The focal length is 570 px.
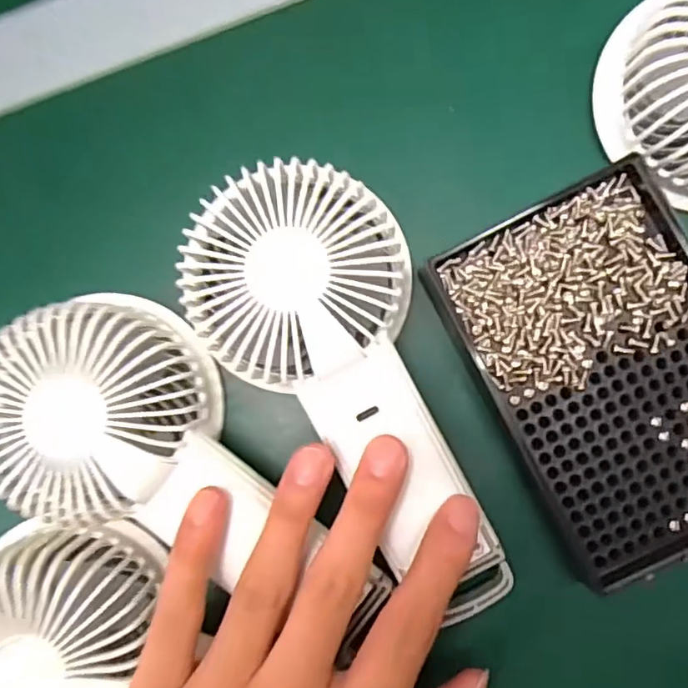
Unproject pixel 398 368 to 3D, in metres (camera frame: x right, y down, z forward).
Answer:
(0.019, 0.009, 0.205)

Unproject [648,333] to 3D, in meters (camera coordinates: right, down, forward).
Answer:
(0.114, -0.004, 0.214)

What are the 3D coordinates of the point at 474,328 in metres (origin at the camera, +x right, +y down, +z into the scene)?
(0.049, -0.006, 0.216)

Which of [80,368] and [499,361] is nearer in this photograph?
[80,368]

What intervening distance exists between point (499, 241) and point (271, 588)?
148 mm

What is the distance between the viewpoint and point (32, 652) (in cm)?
18.9

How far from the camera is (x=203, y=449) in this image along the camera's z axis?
20.8cm

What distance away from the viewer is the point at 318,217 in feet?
0.64

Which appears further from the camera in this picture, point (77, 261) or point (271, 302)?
point (77, 261)

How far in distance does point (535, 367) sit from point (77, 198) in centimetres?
40.1

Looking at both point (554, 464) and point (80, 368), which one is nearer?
point (80, 368)

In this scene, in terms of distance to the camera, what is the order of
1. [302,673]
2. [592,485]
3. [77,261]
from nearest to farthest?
1. [302,673]
2. [592,485]
3. [77,261]

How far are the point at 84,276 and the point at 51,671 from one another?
0.37 m

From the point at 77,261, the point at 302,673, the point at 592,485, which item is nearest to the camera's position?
the point at 302,673

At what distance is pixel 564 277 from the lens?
21.5 cm

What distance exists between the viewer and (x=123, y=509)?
0.20 metres

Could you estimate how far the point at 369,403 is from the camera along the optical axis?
0.660 feet

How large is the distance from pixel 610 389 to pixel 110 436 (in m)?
0.18

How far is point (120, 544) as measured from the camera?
0.22 metres

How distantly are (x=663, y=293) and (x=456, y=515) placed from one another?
114 millimetres

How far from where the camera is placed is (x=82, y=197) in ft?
1.54

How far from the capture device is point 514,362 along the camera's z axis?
0.705 ft
